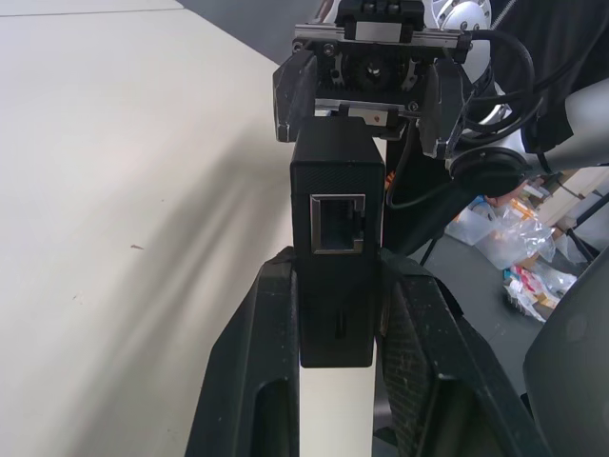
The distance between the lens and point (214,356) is 2.6 inches.
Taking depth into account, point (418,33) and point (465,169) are 8.7 inches apart.
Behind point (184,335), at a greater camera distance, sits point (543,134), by 4.6 inches.
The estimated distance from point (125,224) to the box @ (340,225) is 7.6 inches.
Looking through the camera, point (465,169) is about 13.7 inches away.
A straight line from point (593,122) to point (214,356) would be 14.0 inches long.
